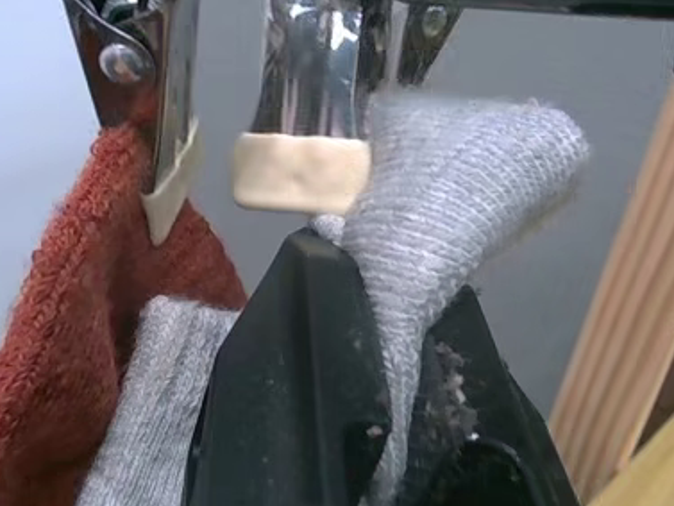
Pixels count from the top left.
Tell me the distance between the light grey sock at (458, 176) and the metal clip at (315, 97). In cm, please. 3 centimeters
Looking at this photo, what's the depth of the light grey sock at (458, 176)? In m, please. 0.08 meters
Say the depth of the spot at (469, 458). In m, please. 0.07 meters
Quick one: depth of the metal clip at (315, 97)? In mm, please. 98 millimeters
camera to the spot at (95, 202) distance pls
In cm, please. 9 centimeters
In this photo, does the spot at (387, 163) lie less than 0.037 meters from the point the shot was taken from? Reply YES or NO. NO
